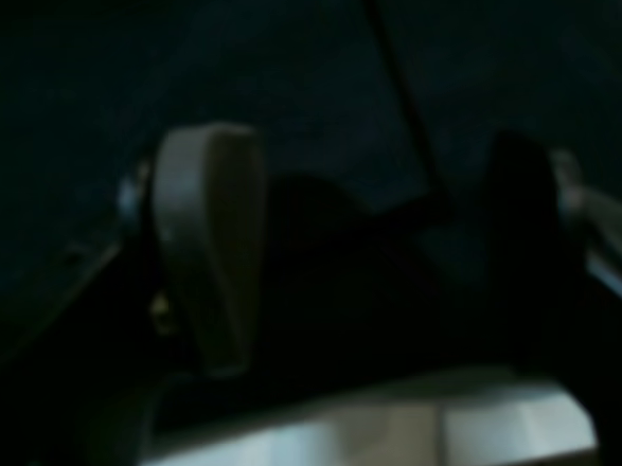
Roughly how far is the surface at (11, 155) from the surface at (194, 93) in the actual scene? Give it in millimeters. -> Straight line: 40 mm.
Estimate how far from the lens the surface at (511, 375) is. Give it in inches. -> The depth is 4.8 in.
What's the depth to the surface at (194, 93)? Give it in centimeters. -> 12.5 cm, roughly.
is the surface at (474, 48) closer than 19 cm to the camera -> yes
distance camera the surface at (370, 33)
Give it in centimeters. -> Somewhere near 13.1 cm.
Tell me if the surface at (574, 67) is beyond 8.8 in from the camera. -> no
